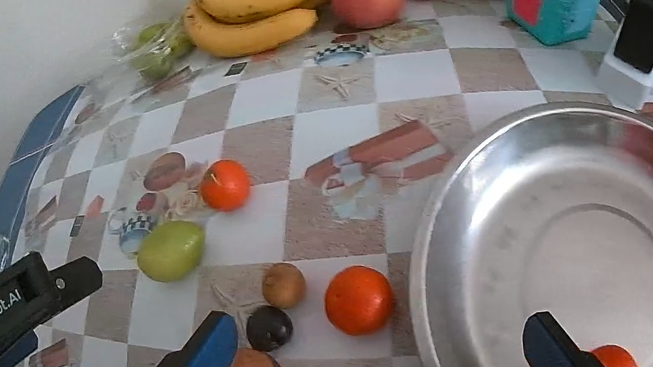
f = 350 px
less depth (the steel bowl near (570,211) vs the orange near (358,293)): the orange
width across the orange near (358,293): 0.035 metres
